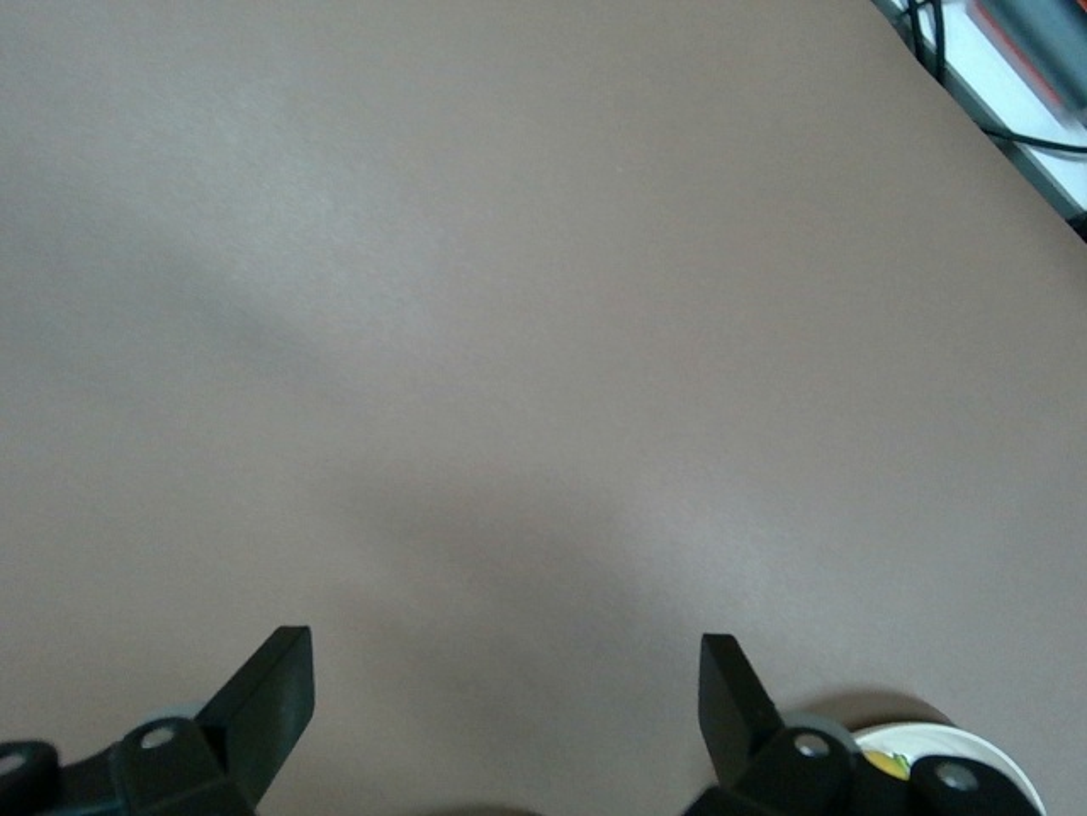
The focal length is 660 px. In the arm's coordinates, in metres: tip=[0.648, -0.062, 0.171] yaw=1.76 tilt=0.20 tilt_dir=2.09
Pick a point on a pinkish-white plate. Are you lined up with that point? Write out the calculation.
Pinkish-white plate: pixel (951, 740)
Spot straight below the gripper: (465, 530)
Error right in the image ≈ 0.271 m
Error up in the image ≈ -0.133 m
Image right, in the arm's axes = (cos(yaw), sin(yaw)) = (cos(1.76), sin(1.76)) = (-0.188, 0.982)
Image up, in the arm's axes = (-sin(yaw), cos(yaw)) = (-0.982, -0.188)
Move = error right × image right + error up × image up = 0.271 × (-0.188, 0.982) + (-0.133) × (-0.982, -0.188) = (0.080, 0.291) m
New position = tip + move = (0.648, -0.062) + (0.080, 0.291) = (0.728, 0.229) m
Length of the move = √(0.080² + 0.291²) = 0.302 m
Lined up (within 0.02 m)? 0.302 ≥ 0.02, so no
